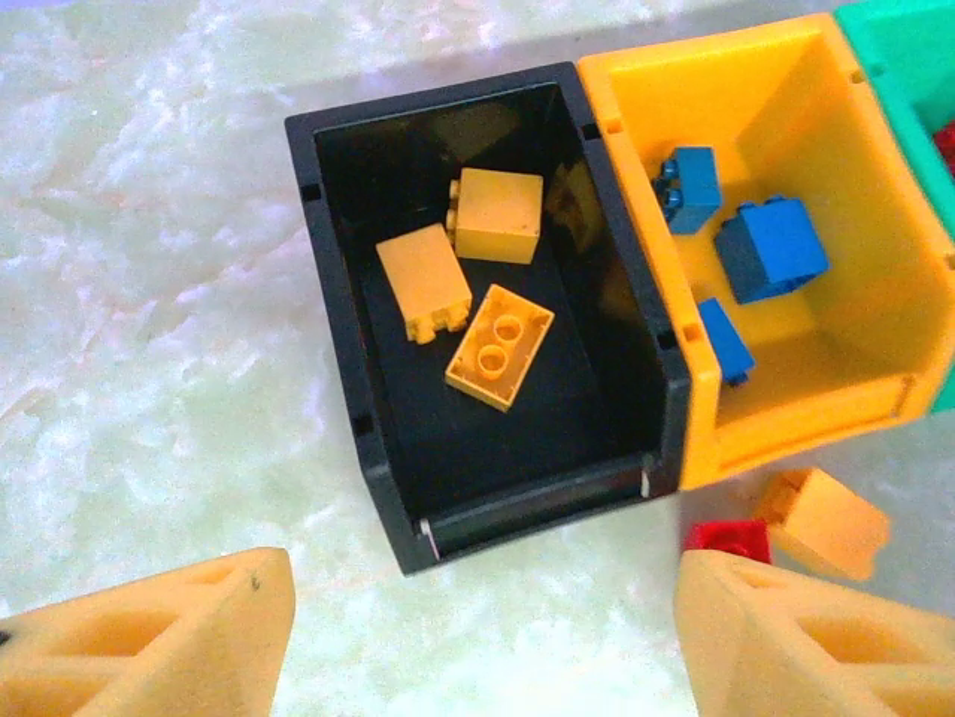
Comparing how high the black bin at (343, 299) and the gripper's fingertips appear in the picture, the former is higher.
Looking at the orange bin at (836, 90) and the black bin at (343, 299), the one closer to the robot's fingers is the black bin.
